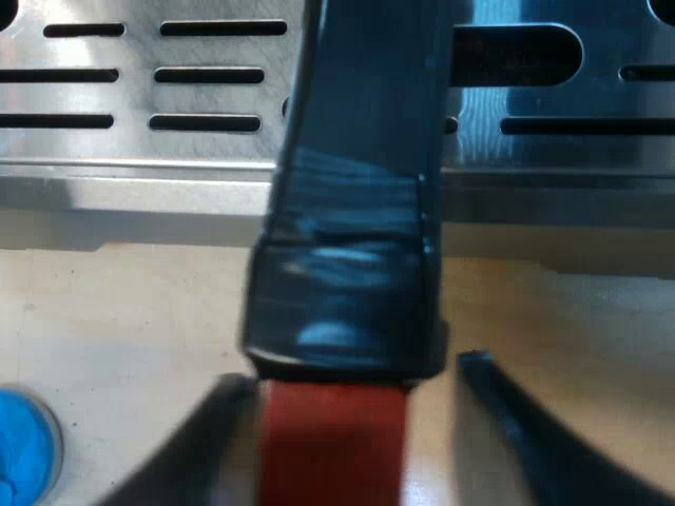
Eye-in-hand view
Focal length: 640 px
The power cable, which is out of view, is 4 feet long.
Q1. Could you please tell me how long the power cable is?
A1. 4 feet

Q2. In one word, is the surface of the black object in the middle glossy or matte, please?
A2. Glossy

Q3. Range to the spot located at x=21, y=448? No need to be exact. Write numbers in words.
A3. Nine inches.

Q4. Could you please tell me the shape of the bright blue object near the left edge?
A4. Round

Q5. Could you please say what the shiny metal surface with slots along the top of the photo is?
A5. It looks like a metal drip tray with drainage slots.

